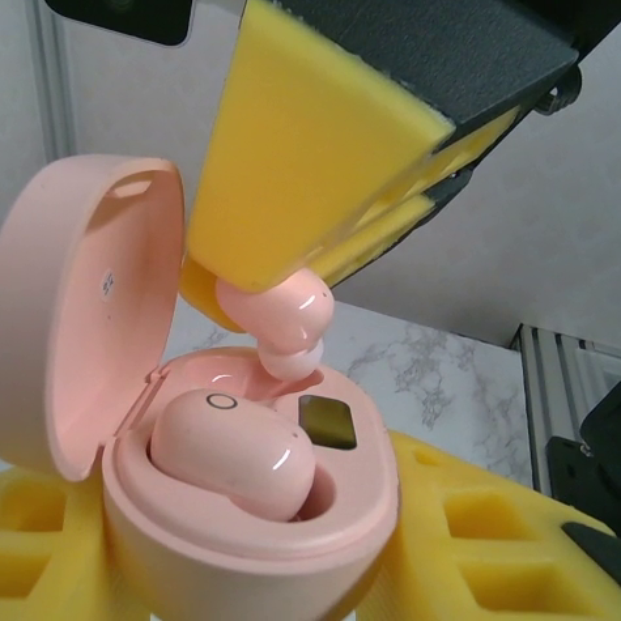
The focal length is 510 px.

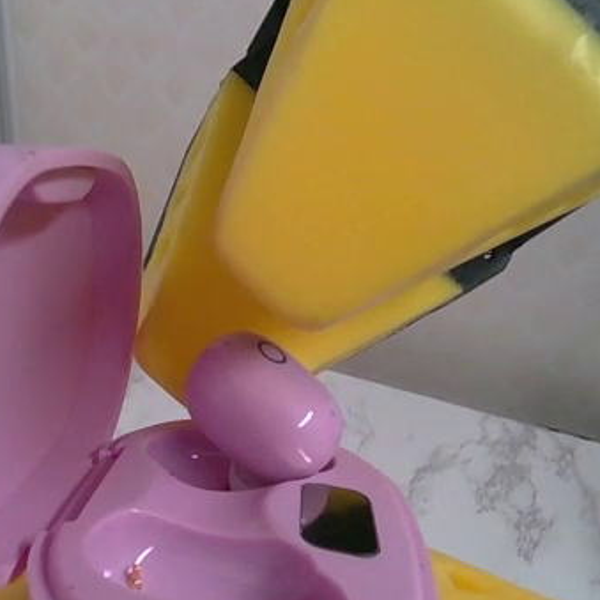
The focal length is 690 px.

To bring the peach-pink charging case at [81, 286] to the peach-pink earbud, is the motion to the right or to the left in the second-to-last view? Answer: right
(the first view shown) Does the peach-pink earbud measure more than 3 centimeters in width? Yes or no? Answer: no
